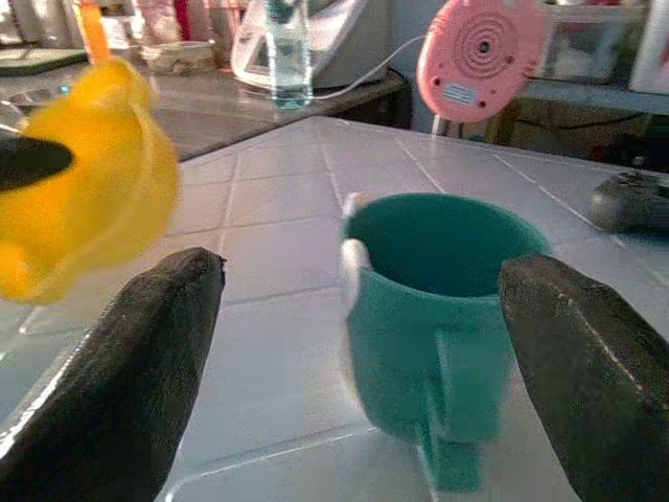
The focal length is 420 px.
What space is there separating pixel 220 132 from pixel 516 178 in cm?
40.9

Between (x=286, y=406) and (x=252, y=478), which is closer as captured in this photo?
(x=252, y=478)

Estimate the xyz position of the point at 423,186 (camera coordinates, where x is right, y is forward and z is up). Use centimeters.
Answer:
(9.7, 44.4, 6.1)

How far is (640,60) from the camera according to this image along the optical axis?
44.7cm

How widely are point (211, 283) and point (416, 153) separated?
48.4cm

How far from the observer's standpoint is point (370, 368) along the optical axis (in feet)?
0.534

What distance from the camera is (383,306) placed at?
0.465 feet

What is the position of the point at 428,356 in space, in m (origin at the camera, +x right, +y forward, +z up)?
(0.032, 0.141, -0.037)

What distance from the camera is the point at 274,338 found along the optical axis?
9.77 inches

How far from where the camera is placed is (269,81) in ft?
2.659

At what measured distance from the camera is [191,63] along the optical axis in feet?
3.366

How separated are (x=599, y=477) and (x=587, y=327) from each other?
24 millimetres

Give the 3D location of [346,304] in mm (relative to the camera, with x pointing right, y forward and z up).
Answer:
(6, 157, -22)

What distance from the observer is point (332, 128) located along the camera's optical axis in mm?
642

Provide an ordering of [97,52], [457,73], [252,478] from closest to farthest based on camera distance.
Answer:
1. [252,478]
2. [457,73]
3. [97,52]

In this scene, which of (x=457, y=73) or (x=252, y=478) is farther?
(x=457, y=73)

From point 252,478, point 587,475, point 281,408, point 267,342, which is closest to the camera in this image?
point 587,475

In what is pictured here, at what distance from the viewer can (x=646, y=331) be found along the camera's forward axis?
0.064 m

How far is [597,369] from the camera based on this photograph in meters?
0.065

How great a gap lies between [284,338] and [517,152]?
0.436 metres

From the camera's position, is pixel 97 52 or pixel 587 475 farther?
pixel 97 52

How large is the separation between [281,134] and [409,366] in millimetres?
521

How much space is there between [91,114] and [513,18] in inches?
17.64
